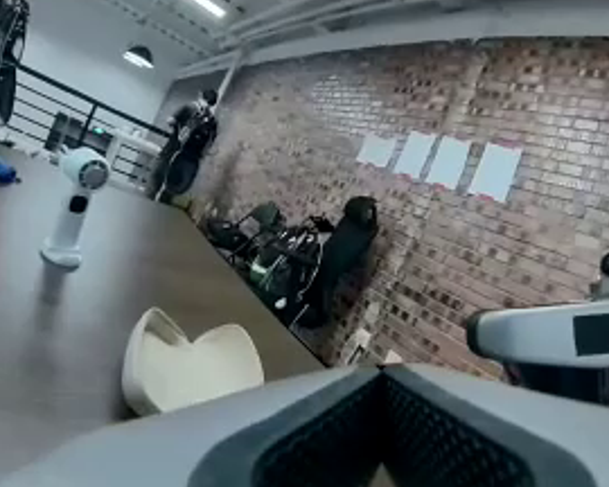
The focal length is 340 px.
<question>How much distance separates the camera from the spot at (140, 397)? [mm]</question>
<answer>Approximately 292 millimeters</answer>
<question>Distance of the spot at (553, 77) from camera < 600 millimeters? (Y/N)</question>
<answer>N</answer>
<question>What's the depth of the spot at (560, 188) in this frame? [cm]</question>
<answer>Approximately 118.7 centimeters</answer>
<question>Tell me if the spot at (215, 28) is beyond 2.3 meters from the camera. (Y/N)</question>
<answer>Y</answer>
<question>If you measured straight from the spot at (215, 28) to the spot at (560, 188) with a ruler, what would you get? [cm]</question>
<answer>Approximately 508.9 centimeters</answer>
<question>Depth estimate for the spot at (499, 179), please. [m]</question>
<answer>Approximately 1.418 meters</answer>
